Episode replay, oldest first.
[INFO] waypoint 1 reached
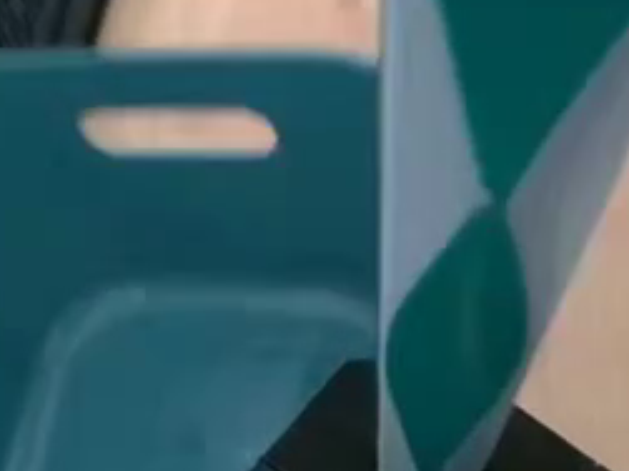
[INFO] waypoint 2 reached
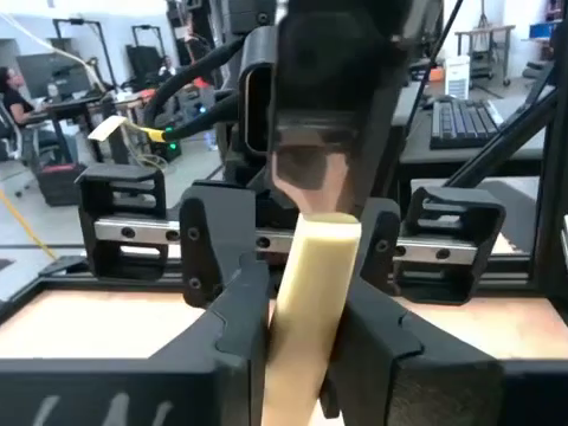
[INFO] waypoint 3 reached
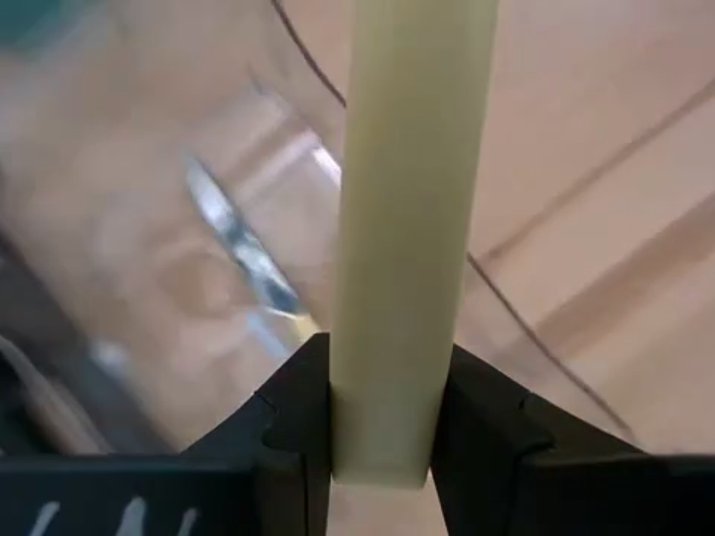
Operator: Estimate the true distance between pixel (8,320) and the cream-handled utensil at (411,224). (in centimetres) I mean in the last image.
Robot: 23.0
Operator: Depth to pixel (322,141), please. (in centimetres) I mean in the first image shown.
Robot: 23.5
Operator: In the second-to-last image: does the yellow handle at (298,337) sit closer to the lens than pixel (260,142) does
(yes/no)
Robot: yes
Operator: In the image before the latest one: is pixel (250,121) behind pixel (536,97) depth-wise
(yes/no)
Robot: no
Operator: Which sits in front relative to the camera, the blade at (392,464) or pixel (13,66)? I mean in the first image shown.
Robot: blade at (392,464)
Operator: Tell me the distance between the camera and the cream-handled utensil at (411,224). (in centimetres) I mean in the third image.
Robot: 7.0
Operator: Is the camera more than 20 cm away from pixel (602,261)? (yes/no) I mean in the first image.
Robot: yes
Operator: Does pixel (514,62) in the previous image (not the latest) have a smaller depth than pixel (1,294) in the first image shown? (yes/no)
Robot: no
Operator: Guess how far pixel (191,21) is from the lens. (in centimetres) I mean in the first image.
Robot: 37.8
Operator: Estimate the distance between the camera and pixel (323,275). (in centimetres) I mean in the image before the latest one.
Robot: 7.7
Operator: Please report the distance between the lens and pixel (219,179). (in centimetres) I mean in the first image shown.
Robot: 26.0
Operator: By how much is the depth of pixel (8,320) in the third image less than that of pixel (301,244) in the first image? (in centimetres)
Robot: 6.5
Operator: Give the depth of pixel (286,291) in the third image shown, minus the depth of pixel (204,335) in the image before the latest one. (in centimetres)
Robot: 21.0
